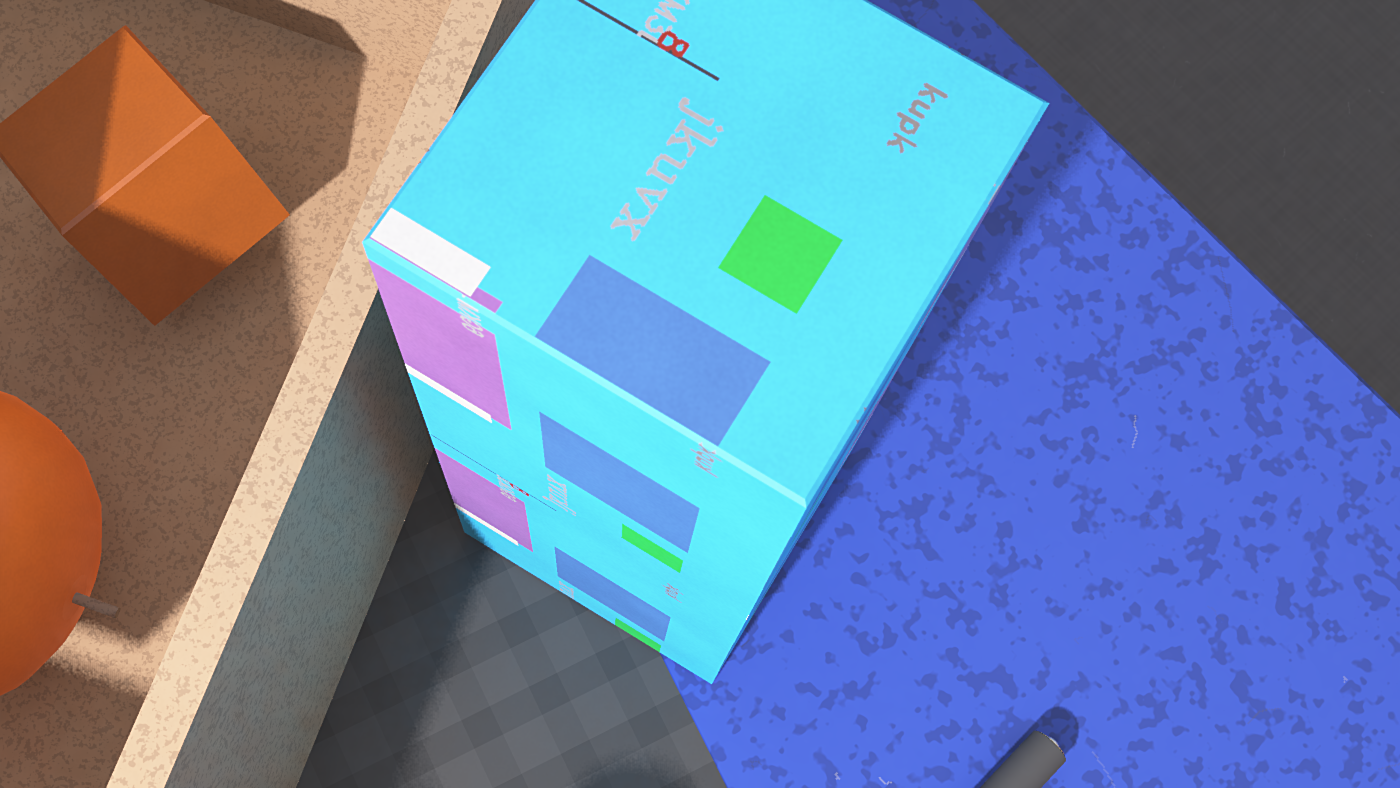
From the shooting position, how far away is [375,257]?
248 millimetres

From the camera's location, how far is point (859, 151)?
9.93 inches

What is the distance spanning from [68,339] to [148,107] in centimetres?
7.3

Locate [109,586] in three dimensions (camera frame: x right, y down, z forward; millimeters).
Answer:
(-144, 47, 426)

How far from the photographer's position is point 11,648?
37.3 cm

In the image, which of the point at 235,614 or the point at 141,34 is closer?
the point at 235,614

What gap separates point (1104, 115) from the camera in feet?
4.642

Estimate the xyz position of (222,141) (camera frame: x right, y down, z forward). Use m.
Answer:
(-0.111, -0.058, 0.405)

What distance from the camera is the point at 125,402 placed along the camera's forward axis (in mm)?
439

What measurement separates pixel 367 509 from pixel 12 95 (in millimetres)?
166

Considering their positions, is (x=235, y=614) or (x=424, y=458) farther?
(x=424, y=458)

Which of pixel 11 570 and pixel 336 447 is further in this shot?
pixel 11 570

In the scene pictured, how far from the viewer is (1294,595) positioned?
44.6cm

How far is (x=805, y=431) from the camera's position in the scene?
240 mm

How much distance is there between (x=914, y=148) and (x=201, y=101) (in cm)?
26.9

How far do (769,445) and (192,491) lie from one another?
0.238m

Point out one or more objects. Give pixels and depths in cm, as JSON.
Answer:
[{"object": "box", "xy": [681, 283], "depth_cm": 24.5}]

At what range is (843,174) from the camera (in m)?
0.251
